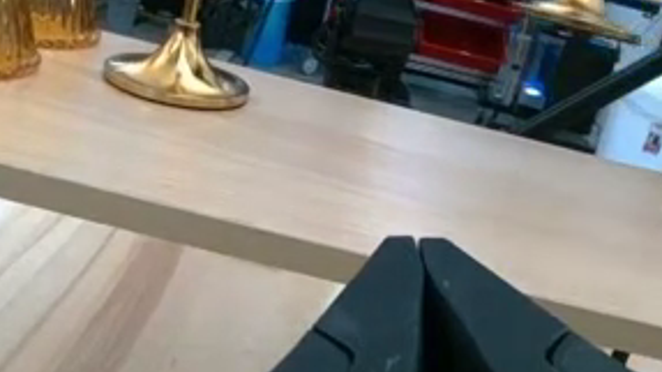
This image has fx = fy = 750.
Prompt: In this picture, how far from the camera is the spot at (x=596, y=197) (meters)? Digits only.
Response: 0.345

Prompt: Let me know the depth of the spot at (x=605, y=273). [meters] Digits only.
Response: 0.263

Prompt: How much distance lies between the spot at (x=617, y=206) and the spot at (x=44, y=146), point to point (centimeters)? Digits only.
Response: 24.5

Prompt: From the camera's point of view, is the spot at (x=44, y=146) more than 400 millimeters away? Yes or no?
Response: No

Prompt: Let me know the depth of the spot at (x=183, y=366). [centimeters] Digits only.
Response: 39.7

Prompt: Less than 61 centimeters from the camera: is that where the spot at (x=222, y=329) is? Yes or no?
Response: Yes

